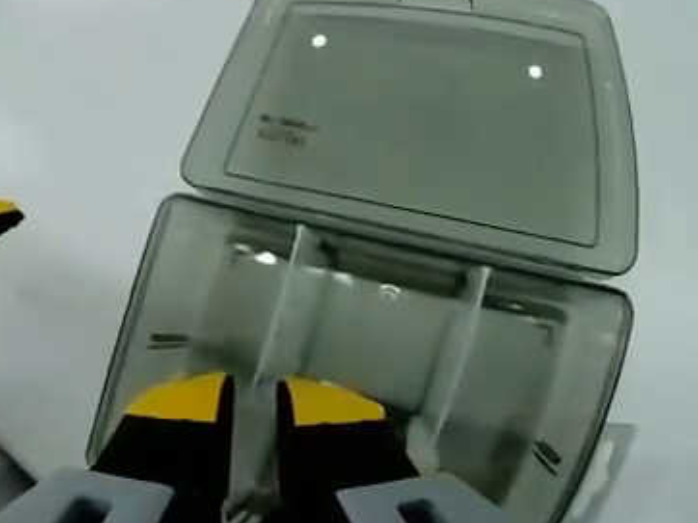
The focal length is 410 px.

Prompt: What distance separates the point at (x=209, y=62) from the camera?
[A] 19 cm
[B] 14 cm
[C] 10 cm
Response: [A]

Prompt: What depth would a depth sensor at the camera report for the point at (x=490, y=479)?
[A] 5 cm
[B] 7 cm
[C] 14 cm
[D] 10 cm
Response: [C]

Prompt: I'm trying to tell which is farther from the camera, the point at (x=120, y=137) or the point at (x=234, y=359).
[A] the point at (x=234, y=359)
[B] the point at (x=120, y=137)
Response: [B]

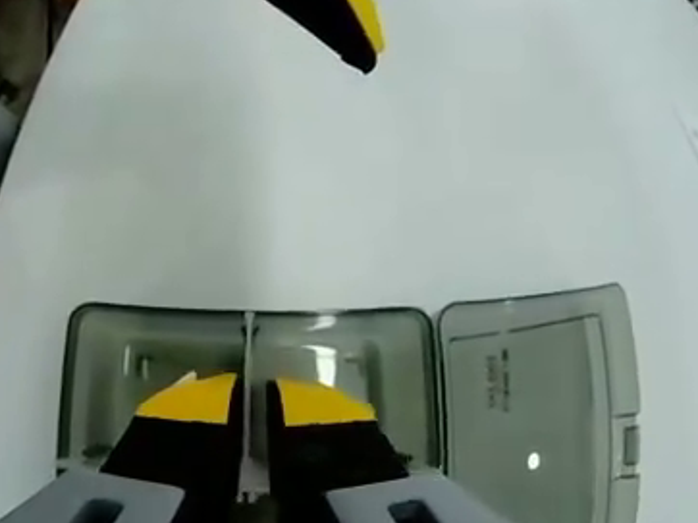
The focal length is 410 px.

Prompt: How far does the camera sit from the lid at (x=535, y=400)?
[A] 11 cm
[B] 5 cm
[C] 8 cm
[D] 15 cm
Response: [D]

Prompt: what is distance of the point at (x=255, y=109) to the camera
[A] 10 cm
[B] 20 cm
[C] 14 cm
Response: [B]

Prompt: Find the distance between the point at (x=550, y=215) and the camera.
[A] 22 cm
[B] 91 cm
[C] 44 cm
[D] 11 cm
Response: [A]

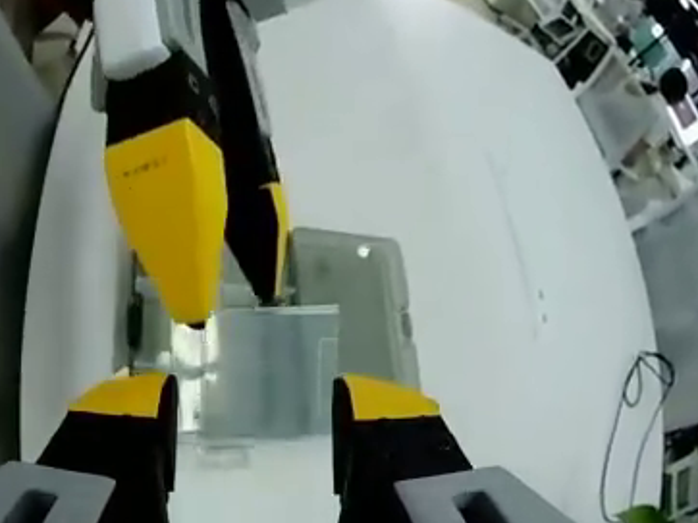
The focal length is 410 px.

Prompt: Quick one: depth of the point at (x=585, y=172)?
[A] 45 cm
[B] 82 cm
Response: [B]

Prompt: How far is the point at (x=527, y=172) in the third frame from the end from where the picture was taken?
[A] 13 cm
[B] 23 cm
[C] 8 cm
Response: [A]

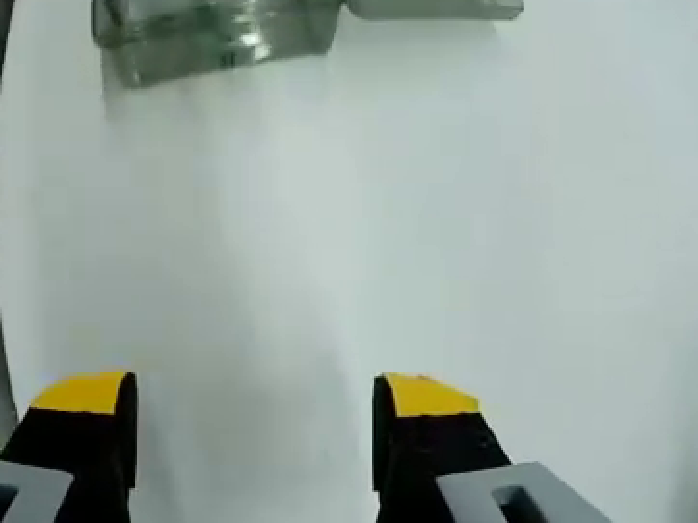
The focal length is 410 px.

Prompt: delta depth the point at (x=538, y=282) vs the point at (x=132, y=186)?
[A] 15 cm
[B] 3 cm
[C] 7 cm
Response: [B]

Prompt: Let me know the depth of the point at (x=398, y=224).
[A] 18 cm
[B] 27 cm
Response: [A]

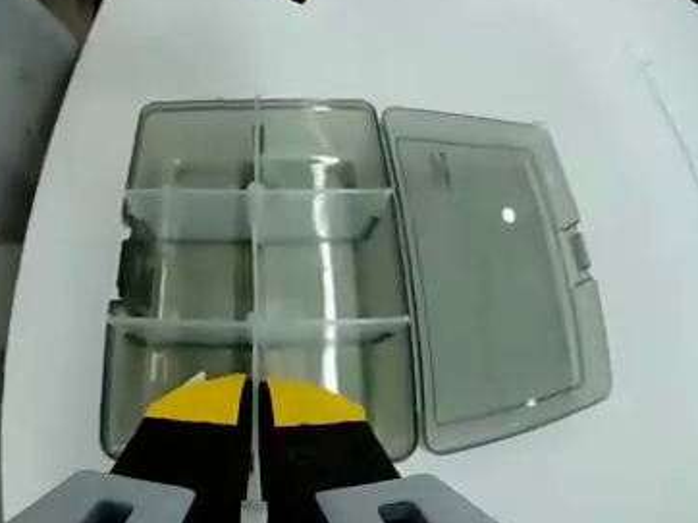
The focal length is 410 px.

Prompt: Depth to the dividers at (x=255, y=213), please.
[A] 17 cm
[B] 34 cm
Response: [A]

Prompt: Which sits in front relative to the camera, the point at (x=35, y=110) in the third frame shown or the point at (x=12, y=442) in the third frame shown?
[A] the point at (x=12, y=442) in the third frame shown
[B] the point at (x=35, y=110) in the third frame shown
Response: [A]

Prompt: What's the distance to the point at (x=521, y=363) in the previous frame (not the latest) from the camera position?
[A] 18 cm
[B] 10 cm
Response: [A]

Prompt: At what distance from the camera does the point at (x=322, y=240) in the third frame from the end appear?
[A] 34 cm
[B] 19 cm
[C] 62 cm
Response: [A]

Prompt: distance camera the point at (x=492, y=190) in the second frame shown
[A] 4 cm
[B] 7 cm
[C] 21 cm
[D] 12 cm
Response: [C]

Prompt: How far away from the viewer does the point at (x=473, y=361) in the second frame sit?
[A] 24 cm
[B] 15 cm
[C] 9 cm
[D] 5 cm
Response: [B]

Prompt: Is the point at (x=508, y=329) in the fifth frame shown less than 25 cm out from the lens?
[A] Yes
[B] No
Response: [A]

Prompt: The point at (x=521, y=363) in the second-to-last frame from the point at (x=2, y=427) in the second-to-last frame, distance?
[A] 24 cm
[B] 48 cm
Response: [A]

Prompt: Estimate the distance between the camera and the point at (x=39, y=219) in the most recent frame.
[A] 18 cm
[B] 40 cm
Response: [A]

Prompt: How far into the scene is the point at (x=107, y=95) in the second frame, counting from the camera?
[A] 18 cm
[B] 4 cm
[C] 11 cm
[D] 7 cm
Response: [A]

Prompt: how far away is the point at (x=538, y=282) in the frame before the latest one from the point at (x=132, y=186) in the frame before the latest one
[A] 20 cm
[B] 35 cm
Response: [A]

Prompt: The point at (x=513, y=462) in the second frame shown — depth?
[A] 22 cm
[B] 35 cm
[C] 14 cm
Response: [C]

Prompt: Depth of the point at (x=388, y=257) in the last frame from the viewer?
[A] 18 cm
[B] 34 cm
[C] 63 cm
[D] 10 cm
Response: [A]

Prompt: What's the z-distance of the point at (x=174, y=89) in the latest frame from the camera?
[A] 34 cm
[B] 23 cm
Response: [B]

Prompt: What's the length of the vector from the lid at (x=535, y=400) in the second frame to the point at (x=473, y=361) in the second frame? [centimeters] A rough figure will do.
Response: 4 cm.

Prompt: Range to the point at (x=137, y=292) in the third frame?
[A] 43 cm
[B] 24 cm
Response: [B]

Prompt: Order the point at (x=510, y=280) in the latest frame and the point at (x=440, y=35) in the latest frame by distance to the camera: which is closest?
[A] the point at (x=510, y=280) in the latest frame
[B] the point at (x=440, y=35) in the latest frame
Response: [A]

